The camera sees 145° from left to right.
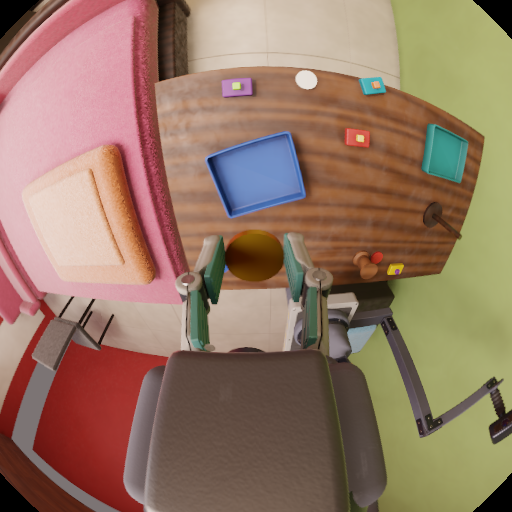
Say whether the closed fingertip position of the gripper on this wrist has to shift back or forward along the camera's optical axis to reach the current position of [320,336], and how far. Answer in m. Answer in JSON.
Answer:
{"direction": "back", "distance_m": 0.063}

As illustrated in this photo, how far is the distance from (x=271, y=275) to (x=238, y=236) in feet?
0.137

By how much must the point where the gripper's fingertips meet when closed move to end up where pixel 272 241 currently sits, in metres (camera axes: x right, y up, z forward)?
(0.012, 0.012, 0.001)

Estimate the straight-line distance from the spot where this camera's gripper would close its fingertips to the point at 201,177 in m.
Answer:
0.360

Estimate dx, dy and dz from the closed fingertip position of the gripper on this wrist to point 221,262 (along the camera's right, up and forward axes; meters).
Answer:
(-0.022, -0.002, 0.000)

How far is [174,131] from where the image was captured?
1.168 feet

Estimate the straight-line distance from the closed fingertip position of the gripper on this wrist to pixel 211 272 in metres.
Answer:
0.037

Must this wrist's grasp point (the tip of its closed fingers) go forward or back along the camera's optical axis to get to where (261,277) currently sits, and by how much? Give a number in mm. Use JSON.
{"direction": "forward", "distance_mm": 21}

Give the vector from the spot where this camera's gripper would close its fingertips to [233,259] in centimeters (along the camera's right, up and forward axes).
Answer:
(-1.5, 0.0, 1.0)

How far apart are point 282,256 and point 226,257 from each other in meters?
0.041

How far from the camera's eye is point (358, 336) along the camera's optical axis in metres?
1.070

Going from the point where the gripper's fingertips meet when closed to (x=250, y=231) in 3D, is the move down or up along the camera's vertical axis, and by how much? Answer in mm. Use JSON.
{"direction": "up", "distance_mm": 19}

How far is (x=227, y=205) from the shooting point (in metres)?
0.446

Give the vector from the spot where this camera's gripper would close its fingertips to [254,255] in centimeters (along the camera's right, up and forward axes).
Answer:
(0.0, 0.3, 0.8)

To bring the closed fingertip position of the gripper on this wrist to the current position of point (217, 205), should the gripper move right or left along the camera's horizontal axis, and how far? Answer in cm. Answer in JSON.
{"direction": "left", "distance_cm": 9.1}

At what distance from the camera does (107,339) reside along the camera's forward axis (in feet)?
8.332

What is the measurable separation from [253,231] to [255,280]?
4.2 centimetres

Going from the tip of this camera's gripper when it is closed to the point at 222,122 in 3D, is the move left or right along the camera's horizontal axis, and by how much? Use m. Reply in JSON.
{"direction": "left", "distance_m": 0.068}

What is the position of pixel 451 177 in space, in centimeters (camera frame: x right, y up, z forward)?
(59.9, 24.1, 37.7)

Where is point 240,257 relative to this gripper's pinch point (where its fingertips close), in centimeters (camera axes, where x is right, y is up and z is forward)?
(-1.0, 0.1, 0.9)
